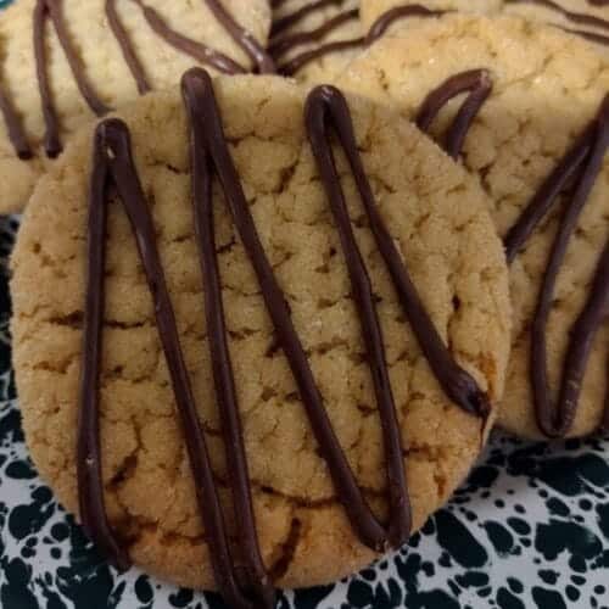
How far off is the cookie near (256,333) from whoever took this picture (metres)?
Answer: From where the picture was taken, the cookie near (256,333) is about 0.19 metres away.
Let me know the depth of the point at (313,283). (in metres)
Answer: The distance between the lens and the point at (313,283) is 0.19 metres.
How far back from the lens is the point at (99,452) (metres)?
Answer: Seen from the camera, the point at (99,452) lies at a depth of 0.18 metres.
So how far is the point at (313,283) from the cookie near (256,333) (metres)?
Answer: The distance of the point at (313,283) from the cookie near (256,333) is about 0.01 metres.
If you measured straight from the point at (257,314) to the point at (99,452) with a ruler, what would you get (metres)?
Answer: The real-world distance between the point at (257,314) and the point at (99,452) is approximately 0.03 metres.
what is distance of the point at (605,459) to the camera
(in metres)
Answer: The camera is separated from the point at (605,459) by 0.20 metres.
